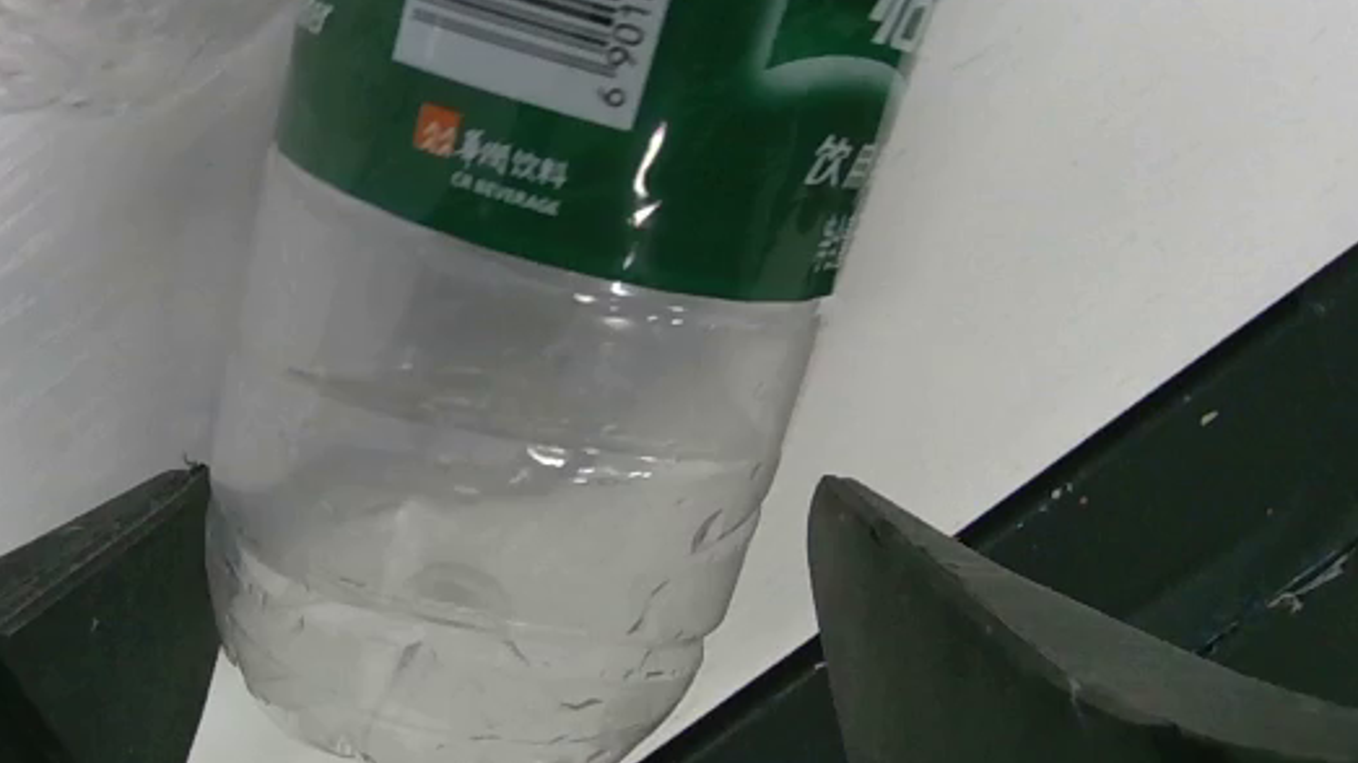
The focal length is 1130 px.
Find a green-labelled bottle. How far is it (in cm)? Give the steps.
Position in the image: (551, 382)
Opposite edges: (282, 110), (821, 297)
Apparent span = sqrt((821 - 282)^2 + (297 - 110)^2) = 571 px
Real span ≈ 5.5 cm
Distance = focal length * real span / apparent span = 1130 * 5.5 / 571 = 10.9 cm
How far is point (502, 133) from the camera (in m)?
0.095
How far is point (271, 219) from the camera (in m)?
0.111
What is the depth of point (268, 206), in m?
0.113
